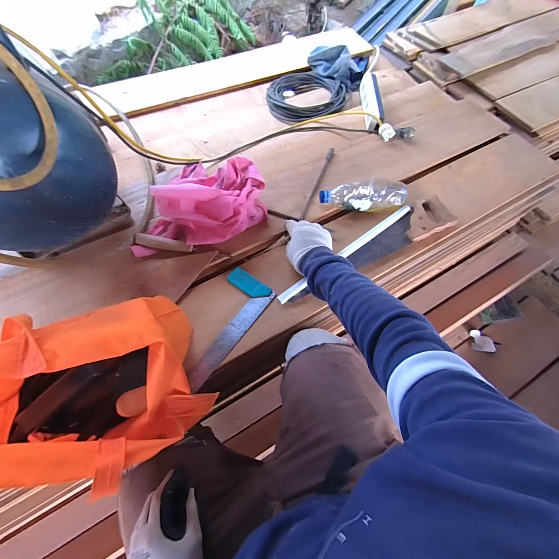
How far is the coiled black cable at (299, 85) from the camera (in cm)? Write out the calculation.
Endpoints: (268, 107), (346, 87)
Real size ~ 29.8 cm
Apparent size = sqrt((346 - 268)**2 + (107 - 87)**2) = 81 px
Focal length ~ 280 px
Distance from the camera = focal length * real size / apparent size = 280 * 29.8 / 81 = 103.0 cm
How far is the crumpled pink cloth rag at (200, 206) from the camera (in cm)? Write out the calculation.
Endpoints: (146, 232), (266, 210)
Real size ~ 28.5 cm
Apparent size = sqrt((266 - 146)**2 + (232 - 210)**2) = 122 px
Distance from the camera = focal length * real size / apparent size = 280 * 28.5 / 122 = 65.4 cm
